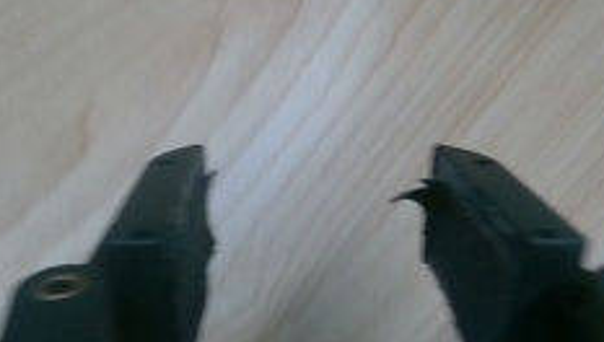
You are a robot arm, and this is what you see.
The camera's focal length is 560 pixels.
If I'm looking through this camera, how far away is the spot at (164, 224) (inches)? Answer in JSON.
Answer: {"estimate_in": 3.1}
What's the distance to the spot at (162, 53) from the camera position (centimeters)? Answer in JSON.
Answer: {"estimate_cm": 17.4}
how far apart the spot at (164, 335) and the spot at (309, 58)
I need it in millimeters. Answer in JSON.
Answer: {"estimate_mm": 114}
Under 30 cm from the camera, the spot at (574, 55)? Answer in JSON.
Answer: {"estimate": true}
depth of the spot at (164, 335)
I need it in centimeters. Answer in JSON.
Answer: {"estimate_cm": 7.7}
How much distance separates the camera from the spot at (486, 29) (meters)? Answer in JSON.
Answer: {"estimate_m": 0.180}
